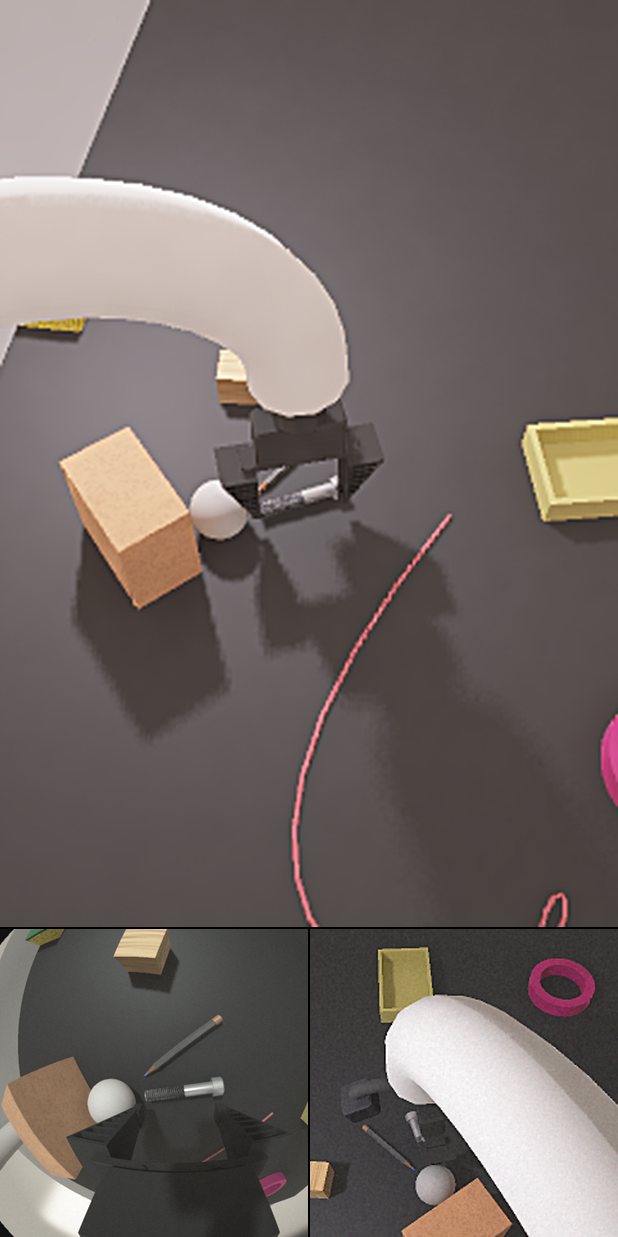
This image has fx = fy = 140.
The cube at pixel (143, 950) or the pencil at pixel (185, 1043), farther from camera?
The farther one is the pencil.
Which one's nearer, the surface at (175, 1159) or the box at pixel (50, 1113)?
It looks like the box at pixel (50, 1113) is nearer.
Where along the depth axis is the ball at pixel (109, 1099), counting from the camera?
4.3 inches or so.
